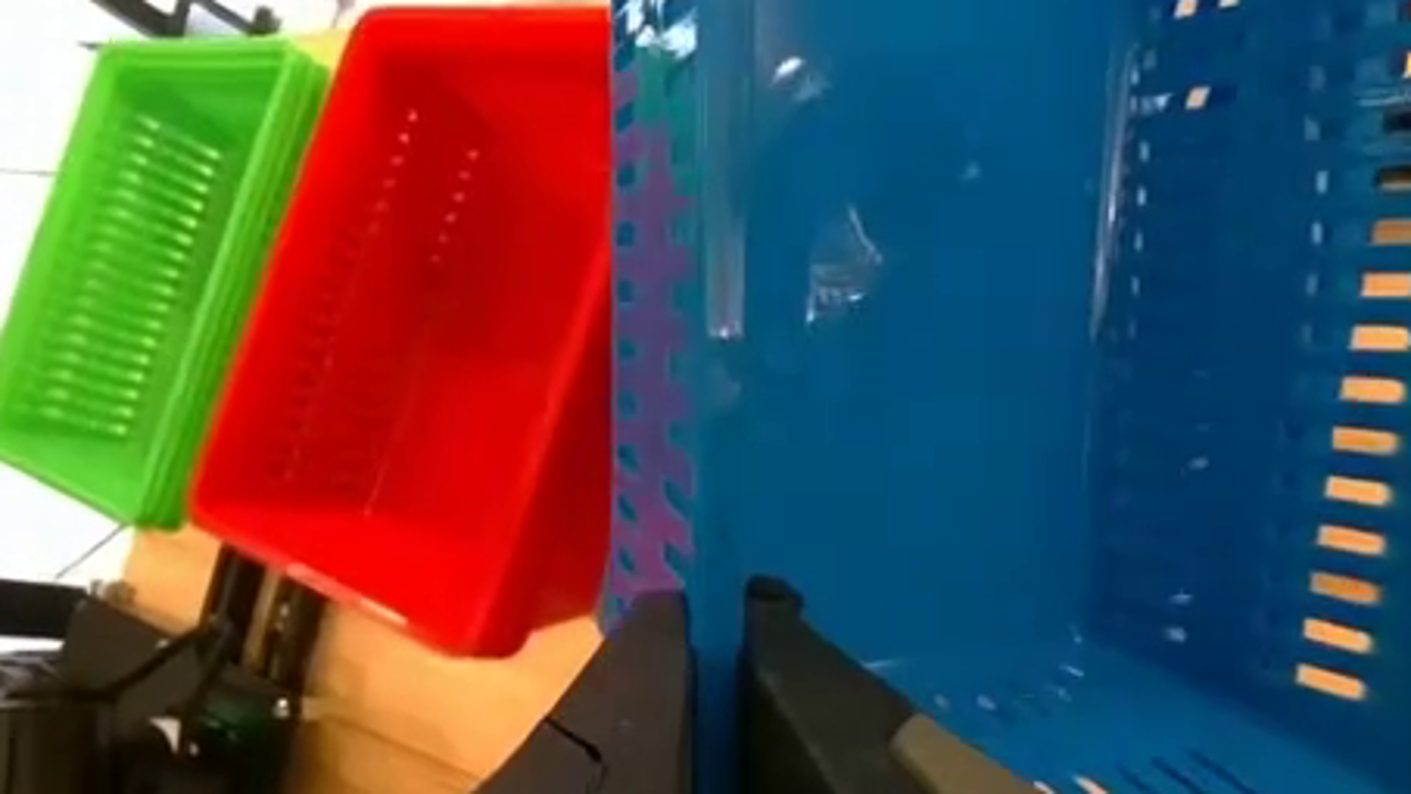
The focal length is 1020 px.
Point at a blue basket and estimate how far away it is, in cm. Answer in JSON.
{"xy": [1094, 163], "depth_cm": 19.6}
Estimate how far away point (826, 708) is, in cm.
7.7
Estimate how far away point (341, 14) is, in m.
2.104
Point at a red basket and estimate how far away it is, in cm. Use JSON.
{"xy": [403, 471], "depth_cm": 31.8}
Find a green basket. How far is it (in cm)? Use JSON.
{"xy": [194, 119], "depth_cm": 37.9}
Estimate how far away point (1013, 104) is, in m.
0.188
